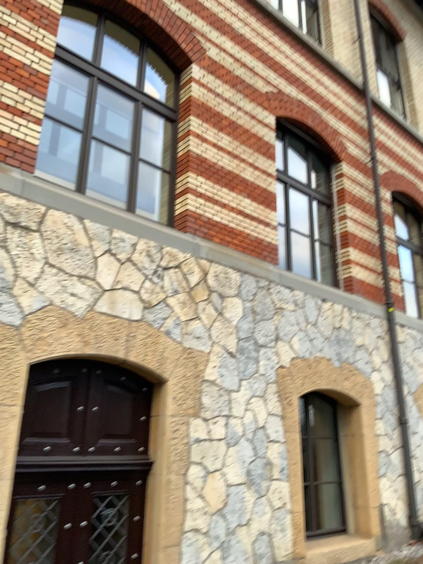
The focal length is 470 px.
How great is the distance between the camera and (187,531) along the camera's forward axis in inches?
163

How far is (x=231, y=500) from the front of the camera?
4.56 metres

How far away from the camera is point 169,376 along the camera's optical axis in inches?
175

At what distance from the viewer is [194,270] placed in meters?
4.96

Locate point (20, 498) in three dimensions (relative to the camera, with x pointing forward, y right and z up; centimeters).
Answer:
(354, -144, -168)

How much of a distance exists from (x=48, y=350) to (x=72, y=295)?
0.51m

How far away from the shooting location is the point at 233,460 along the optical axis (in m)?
4.70

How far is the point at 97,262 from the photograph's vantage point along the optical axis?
421cm

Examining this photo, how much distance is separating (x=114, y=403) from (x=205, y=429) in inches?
36.3

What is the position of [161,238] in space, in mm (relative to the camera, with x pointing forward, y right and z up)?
(4805, -511, 391)

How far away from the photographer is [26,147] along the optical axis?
4.18 meters

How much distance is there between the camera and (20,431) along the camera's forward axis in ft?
11.8

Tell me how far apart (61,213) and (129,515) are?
271 cm

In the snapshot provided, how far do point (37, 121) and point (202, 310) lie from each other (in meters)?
2.42

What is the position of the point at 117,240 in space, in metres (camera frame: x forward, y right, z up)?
(4.40, -0.88, 0.34)

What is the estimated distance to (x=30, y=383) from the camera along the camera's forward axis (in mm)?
3777

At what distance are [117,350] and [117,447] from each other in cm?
88
